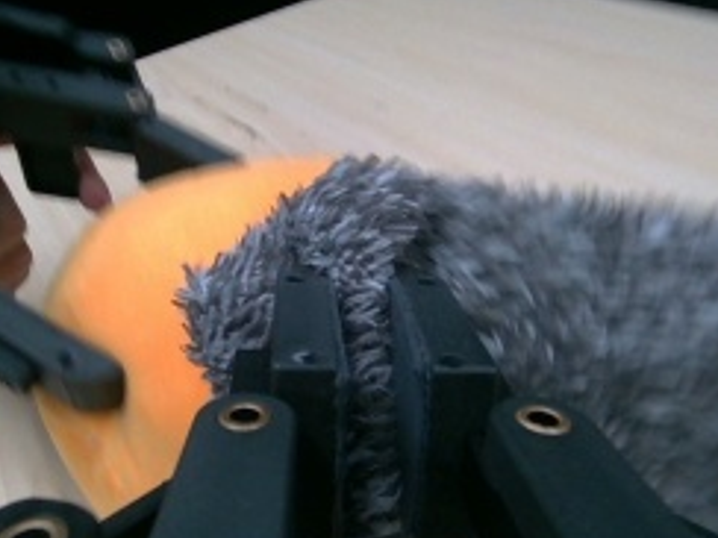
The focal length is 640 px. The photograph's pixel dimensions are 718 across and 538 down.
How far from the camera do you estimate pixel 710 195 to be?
324mm

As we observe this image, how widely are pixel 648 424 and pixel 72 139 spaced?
0.16 metres

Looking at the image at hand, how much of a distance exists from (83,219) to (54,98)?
194 millimetres

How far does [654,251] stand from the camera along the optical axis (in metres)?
0.11

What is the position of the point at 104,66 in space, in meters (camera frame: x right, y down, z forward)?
(-0.075, -0.060, 0.181)

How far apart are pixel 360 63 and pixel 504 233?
406mm

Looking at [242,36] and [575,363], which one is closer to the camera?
[575,363]

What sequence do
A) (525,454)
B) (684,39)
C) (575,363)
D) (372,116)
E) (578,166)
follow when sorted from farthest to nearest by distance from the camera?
(684,39), (372,116), (578,166), (575,363), (525,454)

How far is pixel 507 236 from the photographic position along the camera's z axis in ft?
0.36

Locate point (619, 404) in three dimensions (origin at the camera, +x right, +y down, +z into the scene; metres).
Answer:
(0.042, 0.022, 0.108)

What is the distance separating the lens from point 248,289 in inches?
4.04

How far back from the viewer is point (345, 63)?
0.49m

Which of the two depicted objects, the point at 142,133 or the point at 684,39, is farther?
the point at 684,39

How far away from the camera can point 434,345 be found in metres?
0.08

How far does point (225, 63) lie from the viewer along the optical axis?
511mm

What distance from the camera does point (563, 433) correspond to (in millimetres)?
68

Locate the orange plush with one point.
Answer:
(139, 280)

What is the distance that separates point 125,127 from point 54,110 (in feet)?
0.07
